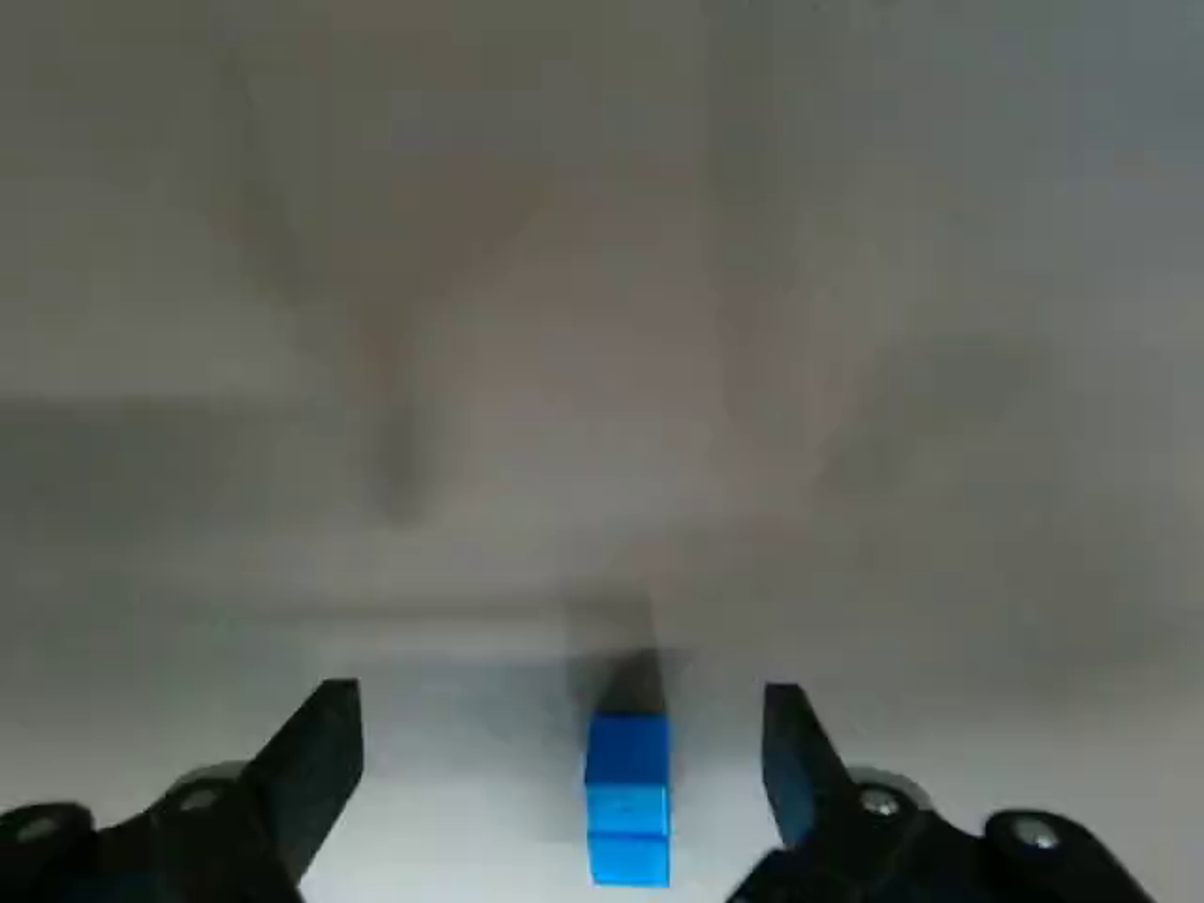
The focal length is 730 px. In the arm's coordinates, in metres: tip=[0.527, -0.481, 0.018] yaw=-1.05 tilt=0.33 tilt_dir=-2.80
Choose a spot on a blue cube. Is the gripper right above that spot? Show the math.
Blue cube: at (629, 800)
Going straight down, the gripper lands at: (575, 647)
Gap right in the image ≈ 0.013 m
Gap up in the image ≈ -0.023 m
Image right, in the arm's axes = (cos(yaw), sin(yaw)) = (cos(-1.05), sin(-1.05)) = (0.498, -0.867)
Image up, in the arm's axes = (-sin(yaw), cos(yaw)) = (0.867, 0.498)
Move = gap right · image right + gap up · image up = 0.013 · (0.498, -0.867) + (-0.023) · (0.867, 0.498) = (-0.013, -0.023) m
Goal = tip + move = (0.527, -0.481) + (-0.013, -0.023) = (0.514, -0.504) m
Length of the move = √((-0.013)² + (-0.023)²) = 0.026 m
Lined up (within 0.02 m)? 0.026 ≥ 0.02, so no
